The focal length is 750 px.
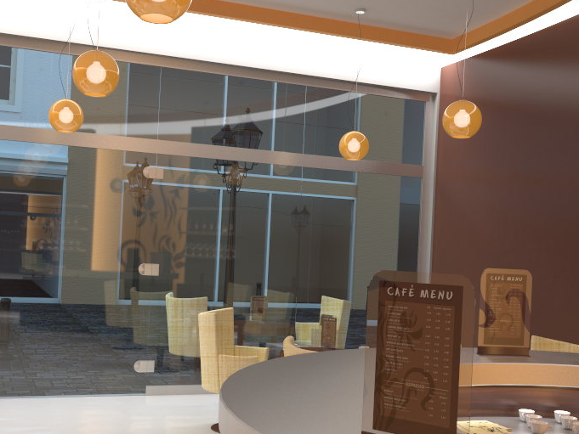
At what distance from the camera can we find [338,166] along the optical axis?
856 centimetres

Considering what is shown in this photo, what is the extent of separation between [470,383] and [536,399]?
219cm

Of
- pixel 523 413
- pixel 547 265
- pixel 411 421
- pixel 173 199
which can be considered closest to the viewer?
pixel 411 421

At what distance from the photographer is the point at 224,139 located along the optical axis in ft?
26.4

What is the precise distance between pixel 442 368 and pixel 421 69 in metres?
7.66

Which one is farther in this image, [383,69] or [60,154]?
[383,69]

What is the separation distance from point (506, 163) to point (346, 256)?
2009mm

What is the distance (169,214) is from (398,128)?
2.91 meters

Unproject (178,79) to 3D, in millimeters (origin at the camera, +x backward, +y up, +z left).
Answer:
(-7873, 1431, 1161)

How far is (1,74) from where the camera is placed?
7.21 meters

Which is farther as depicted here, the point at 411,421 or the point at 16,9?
the point at 16,9

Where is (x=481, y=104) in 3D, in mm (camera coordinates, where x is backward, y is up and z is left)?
(-8240, 1202, -2061)

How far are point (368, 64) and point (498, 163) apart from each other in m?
1.88

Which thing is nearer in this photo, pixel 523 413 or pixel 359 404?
pixel 359 404

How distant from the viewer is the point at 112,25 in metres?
7.54

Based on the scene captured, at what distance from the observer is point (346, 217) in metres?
8.59

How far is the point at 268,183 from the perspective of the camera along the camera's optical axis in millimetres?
8231

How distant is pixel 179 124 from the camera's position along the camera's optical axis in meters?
7.87

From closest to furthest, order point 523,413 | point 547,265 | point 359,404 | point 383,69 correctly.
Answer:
point 359,404 < point 523,413 < point 547,265 < point 383,69

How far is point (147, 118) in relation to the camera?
774cm

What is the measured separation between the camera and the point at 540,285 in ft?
23.5

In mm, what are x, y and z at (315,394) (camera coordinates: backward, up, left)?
(-2363, -561, -83)

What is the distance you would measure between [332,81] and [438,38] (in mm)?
1251
